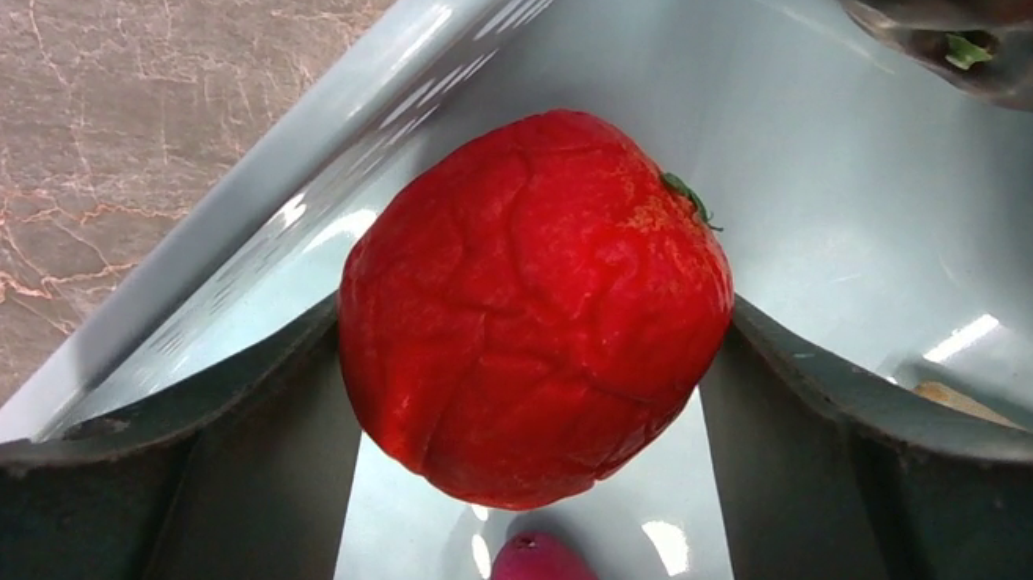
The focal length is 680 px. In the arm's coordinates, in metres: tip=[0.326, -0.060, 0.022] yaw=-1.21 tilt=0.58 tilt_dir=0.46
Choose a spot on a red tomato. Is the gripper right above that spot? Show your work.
Red tomato: pixel (535, 307)
Where the gripper would land: (536, 298)
Offset right in the image ≈ 0.003 m
Offset up in the image ≈ 0.022 m
Image right, in the arm's axes = (cos(yaw), sin(yaw)) = (cos(-1.21), sin(-1.21)) = (0.353, -0.936)
Image up, in the arm's axes = (-sin(yaw), cos(yaw)) = (0.936, 0.353)
Move = offset right * image right + offset up * image up = 0.003 * (0.353, -0.936) + 0.022 * (0.936, 0.353) = (0.022, 0.005) m
New position = tip + move = (0.326, -0.060) + (0.022, 0.005) = (0.348, -0.055) m
Length of the move = sqrt(0.022^2 + 0.005^2) = 0.023 m
Lined up (within 0.02 m)? 0.023 >= 0.02, so no
